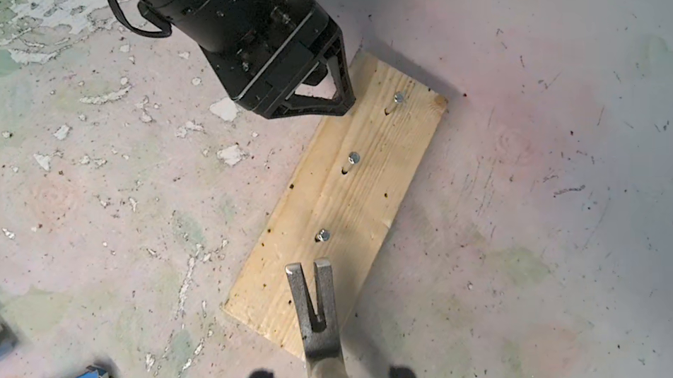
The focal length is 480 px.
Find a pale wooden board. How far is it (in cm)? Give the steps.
Location: (348, 203)
Edges: (270, 339), (410, 78)
Apparent size = sqrt((410 - 270)^2 + (339 - 78)^2) = 296 px
Real size ≈ 20.2 cm
Depth = focal length * real size / apparent size = 480 * 20.2 / 296 = 32.8 cm
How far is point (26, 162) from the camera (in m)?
0.37
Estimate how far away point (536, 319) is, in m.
0.38
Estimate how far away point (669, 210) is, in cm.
40.0
